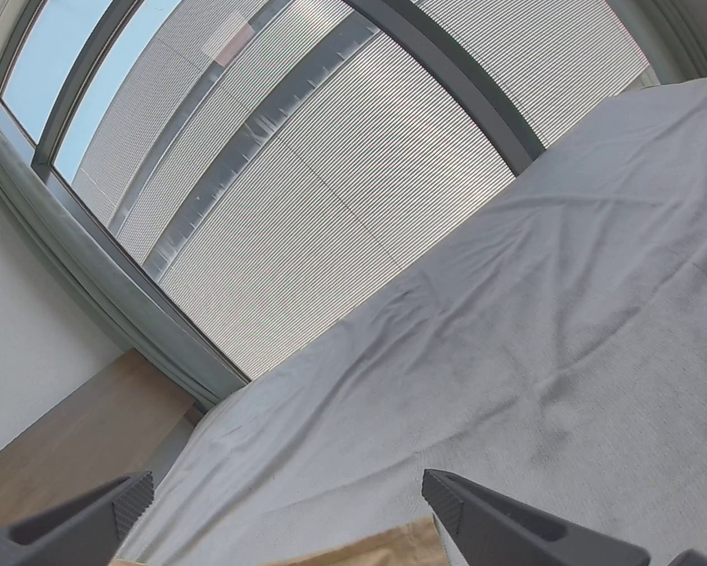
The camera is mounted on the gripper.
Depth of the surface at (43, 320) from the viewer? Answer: about 78.8 cm
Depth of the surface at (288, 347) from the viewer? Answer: about 112.6 cm
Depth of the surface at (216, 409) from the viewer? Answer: about 103.8 cm
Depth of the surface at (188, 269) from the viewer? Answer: about 107.0 cm
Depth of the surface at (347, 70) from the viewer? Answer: about 89.5 cm
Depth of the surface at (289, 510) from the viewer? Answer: about 30.4 cm
